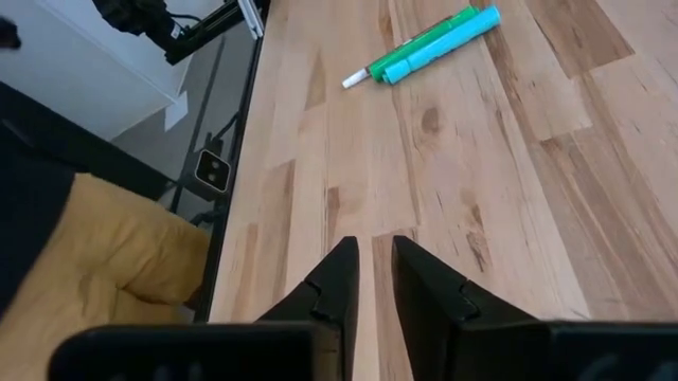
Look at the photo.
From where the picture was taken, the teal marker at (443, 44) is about 33.8 cm away.
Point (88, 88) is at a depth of 281.2 cm.
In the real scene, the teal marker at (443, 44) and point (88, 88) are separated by 339.7 cm, point to point.
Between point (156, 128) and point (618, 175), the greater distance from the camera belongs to point (156, 128).
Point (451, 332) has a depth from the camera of 6.0 cm.
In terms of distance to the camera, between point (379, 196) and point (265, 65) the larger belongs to point (265, 65).
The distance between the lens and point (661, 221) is 19.5 cm.
